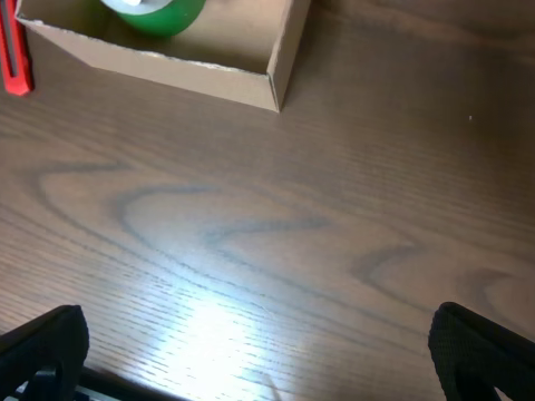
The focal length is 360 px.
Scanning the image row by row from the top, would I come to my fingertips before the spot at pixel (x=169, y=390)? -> yes
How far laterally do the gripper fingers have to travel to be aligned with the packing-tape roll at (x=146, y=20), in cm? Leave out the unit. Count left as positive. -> 9.4
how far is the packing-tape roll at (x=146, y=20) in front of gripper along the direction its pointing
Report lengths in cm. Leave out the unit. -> 26.4
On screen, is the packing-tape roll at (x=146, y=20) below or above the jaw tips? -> above
